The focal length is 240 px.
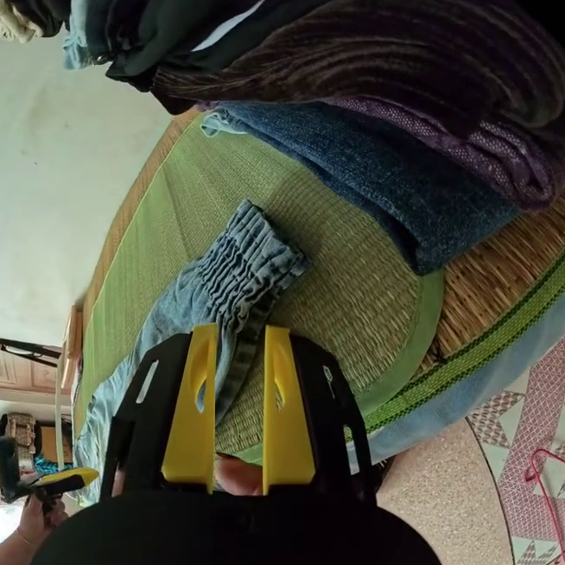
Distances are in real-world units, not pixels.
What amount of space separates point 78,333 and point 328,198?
1.359 m

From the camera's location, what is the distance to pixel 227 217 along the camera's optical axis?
326 mm

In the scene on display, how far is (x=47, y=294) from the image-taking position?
925 millimetres

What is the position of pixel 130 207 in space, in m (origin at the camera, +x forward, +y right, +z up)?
(0.787, -0.554, 0.308)

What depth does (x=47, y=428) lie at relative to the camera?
1.474m

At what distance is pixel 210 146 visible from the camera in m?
0.449

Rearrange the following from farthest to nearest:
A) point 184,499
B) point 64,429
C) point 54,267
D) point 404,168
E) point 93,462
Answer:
point 64,429 → point 54,267 → point 93,462 → point 404,168 → point 184,499

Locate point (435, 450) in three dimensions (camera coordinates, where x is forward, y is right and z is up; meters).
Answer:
(0.490, 0.448, -0.419)

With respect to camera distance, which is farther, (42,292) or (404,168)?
(42,292)

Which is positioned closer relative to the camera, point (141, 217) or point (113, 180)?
point (141, 217)

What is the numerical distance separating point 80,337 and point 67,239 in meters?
0.513

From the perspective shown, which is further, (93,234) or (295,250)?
(93,234)

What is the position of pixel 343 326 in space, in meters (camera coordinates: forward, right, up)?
(0.175, 0.045, -0.031)

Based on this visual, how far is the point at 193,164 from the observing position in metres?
0.473

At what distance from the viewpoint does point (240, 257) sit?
0.221 metres

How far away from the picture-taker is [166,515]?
0.102ft

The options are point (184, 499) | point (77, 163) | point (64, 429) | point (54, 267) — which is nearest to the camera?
point (184, 499)

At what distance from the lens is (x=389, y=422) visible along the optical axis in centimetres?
13.8

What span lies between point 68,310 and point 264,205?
1.476 meters

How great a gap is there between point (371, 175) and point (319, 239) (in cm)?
10.7

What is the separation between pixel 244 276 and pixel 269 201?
0.112m

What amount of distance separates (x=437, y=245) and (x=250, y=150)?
0.325 m

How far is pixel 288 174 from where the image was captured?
0.880 feet
